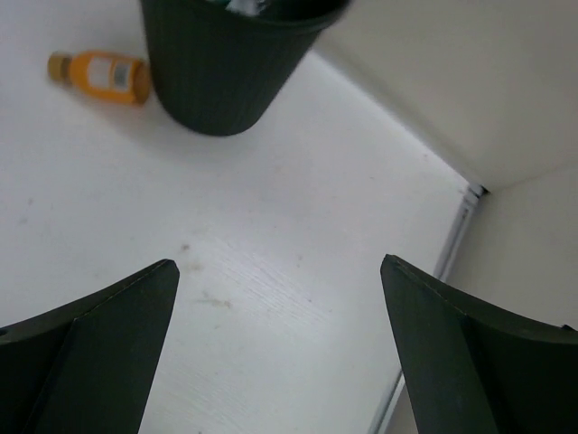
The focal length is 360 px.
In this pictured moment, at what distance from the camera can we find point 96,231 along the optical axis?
459mm

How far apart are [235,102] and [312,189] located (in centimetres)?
20.2

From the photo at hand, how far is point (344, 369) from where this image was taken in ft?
1.75

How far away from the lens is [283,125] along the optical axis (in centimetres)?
59.4

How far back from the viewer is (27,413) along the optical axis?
0.07m

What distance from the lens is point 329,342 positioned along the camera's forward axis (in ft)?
1.76

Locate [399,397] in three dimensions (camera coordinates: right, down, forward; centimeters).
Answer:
(17.0, 27.7, 55.2)

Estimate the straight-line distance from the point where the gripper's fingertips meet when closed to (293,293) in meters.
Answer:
0.39

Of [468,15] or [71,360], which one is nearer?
[71,360]

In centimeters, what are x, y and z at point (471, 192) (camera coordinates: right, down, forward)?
(36.5, -5.5, 71.5)

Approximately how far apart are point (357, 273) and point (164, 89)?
0.39 m

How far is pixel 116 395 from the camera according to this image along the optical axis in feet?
0.32

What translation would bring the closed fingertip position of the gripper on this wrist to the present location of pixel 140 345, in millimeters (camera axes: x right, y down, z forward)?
(-42, 21, -37)

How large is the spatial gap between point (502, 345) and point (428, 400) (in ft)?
0.15

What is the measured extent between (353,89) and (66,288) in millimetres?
561

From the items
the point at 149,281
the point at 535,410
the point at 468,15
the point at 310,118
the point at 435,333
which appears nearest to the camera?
the point at 535,410

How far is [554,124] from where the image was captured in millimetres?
555

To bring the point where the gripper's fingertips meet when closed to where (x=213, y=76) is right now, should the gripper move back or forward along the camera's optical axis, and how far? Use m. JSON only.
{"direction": "forward", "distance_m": 0.243}

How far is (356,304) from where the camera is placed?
566mm

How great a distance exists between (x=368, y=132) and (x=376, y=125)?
2.7cm

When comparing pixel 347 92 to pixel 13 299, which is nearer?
pixel 13 299

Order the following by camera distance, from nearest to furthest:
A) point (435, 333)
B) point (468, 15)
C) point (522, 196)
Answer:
1. point (435, 333)
2. point (468, 15)
3. point (522, 196)

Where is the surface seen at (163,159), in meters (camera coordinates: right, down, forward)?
(-0.183, -0.086, 0.510)

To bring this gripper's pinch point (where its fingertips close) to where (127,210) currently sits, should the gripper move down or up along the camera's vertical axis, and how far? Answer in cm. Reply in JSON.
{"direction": "up", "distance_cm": 3.2}

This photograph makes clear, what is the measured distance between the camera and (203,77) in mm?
399

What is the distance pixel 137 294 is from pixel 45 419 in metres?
0.04

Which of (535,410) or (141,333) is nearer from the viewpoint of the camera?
(535,410)
